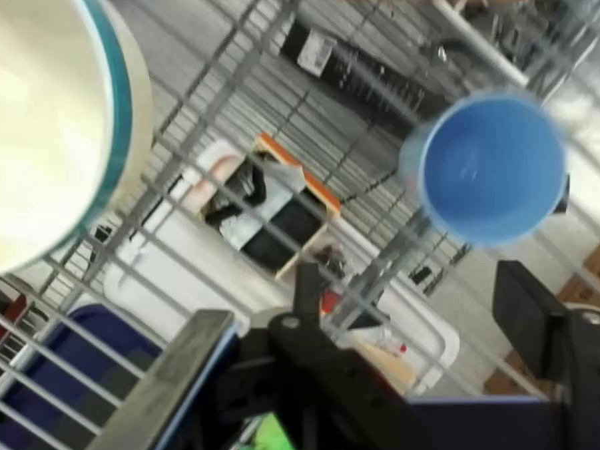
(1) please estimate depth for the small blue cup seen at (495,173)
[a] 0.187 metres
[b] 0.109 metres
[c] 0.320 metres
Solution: a
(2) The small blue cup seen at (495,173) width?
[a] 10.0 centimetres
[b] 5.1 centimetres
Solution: b
